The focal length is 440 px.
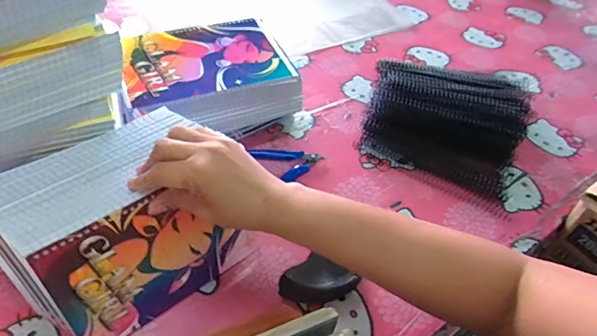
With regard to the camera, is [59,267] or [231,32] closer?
[59,267]

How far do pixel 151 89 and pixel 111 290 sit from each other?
0.241 m

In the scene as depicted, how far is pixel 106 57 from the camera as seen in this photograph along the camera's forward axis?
1.323 feet

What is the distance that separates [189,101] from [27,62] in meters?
0.178

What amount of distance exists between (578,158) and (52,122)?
0.688 metres

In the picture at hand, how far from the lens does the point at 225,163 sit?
35.0 cm

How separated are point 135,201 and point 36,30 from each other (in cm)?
16.6

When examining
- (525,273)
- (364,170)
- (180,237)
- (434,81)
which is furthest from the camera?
(434,81)

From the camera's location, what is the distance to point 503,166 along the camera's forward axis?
622 mm

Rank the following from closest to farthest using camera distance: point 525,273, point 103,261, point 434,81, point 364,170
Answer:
point 525,273 → point 103,261 → point 364,170 → point 434,81

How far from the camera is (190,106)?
522 mm

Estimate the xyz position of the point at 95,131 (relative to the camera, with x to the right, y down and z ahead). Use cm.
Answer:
(-19.8, -3.6, 43.1)

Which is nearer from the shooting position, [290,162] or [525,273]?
[525,273]

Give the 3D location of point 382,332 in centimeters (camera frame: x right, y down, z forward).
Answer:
(8.8, 17.2, 46.2)

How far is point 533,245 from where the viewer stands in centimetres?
54.1

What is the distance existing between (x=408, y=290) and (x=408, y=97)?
0.354 m

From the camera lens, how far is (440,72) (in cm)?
70.4

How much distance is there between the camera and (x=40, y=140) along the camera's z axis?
1.357 ft

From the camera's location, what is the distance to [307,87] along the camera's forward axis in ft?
2.397

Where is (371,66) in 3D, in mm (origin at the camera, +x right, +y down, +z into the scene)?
(127, -176, 767)

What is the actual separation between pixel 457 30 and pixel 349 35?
220 mm

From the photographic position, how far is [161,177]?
35.2 cm
